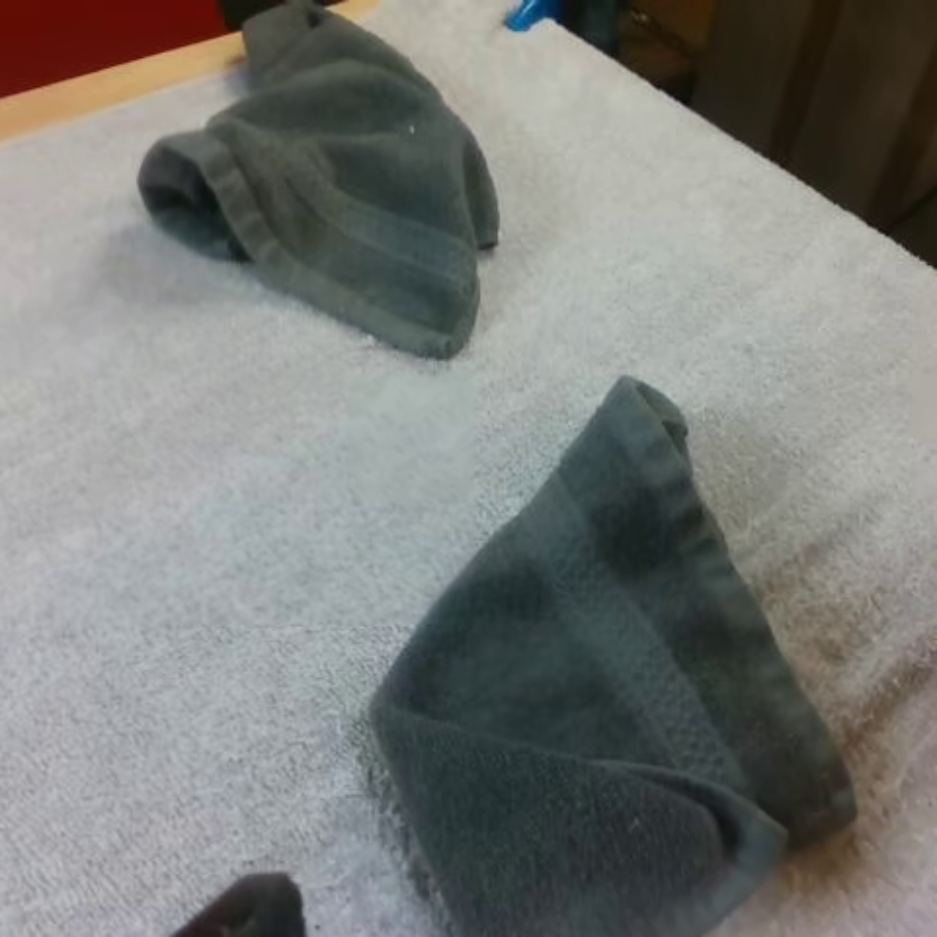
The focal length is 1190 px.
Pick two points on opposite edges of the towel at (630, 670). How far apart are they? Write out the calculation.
Physical span ≈ 15.3 cm
Endpoints: (395, 779), (758, 611)
Apparent span = √((758 - 395)² + (779 - 611)²) = 400 px
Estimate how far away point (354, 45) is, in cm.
61.9
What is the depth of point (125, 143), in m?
0.60
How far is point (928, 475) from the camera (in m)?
0.58
